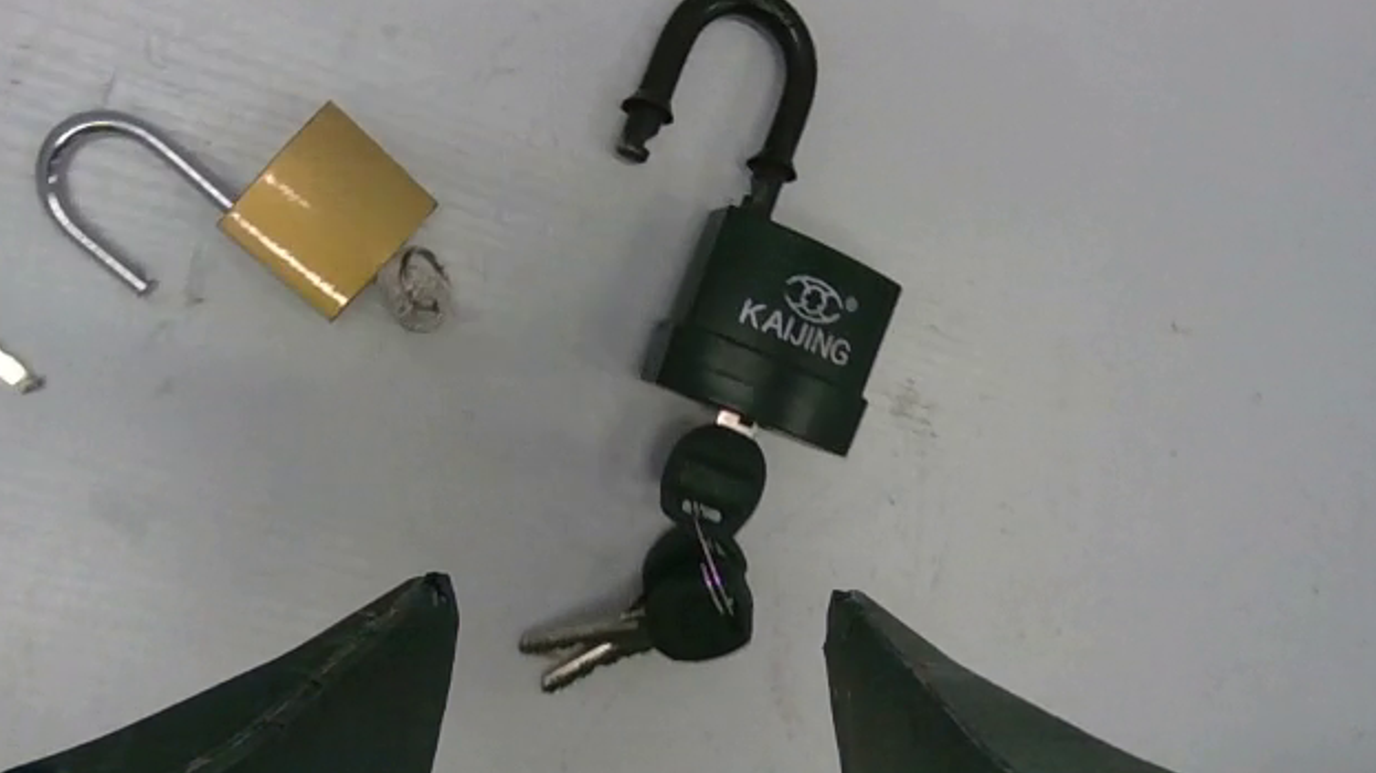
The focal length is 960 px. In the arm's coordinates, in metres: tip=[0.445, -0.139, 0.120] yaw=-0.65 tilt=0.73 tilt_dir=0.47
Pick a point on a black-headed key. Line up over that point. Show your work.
Black-headed key: at (683, 621)
Where the gripper would land: (501, 464)
Error right in the picture ≈ 0.043 m
Error up in the picture ≈ -0.042 m
Picture right, in the arm's axes = (cos(yaw), sin(yaw)) = (cos(-0.65), sin(-0.65)) = (0.796, -0.605)
Picture up, in the arm's axes = (-sin(yaw), cos(yaw)) = (0.605, 0.796)
Move = error right × picture right + error up × picture up = 0.043 × (0.796, -0.605) + (-0.042) × (0.605, 0.796) = (0.009, -0.059) m
Goal = tip + move = (0.445, -0.139) + (0.009, -0.059) = (0.454, -0.198) m
Distance to move = √(0.009² + (-0.059)²) = 0.060 m
Lined up before the move (within 0.02 m)? 0.060 ≥ 0.02, so no
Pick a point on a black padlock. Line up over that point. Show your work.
Black padlock: at (767, 341)
Where the gripper would land: (501, 464)
Error right in the picture ≈ 0.061 m
Error up in the picture ≈ 0.032 m
Picture right, in the arm's axes = (cos(yaw), sin(yaw)) = (cos(-0.65), sin(-0.65)) = (0.796, -0.605)
Picture up, in the arm's axes = (-sin(yaw), cos(yaw)) = (0.605, 0.796)
Move = error right × picture right + error up × picture up = 0.061 × (0.796, -0.605) + 0.032 × (0.605, 0.796) = (0.068, -0.011) m
Goal = tip + move = (0.445, -0.139) + (0.068, -0.011) = (0.513, -0.150) m
Distance to move = √(0.068² + (-0.011)²) = 0.069 m
Lined up before the move (within 0.02 m)? 0.069 ≥ 0.02, so no
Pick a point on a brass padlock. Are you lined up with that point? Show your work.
Brass padlock: at (332, 208)
Where the gripper would land: (501, 464)
Error right in the picture ≈ -0.037 m
Error up in the picture ≈ 0.062 m
Picture right, in the arm's axes = (cos(yaw), sin(yaw)) = (cos(-0.65), sin(-0.65)) = (0.796, -0.605)
Picture up, in the arm's axes = (-sin(yaw), cos(yaw)) = (0.605, 0.796)
Move = error right × picture right + error up × picture up = -0.037 × (0.796, -0.605) + 0.062 × (0.605, 0.796) = (0.008, 0.072) m
Goal = tip + move = (0.445, -0.139) + (0.008, 0.072) = (0.453, -0.067) m
Distance to move = √(0.008² + 0.072²) = 0.072 m
Lined up (within 0.02 m)? 0.072 ≥ 0.02, so no
